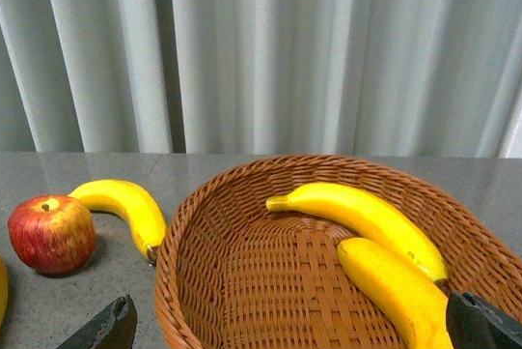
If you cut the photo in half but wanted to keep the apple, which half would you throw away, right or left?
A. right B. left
A
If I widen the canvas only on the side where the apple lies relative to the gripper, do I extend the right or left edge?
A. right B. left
B
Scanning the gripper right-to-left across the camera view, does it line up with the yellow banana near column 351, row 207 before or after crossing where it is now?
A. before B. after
A
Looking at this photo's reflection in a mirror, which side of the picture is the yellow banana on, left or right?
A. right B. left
B
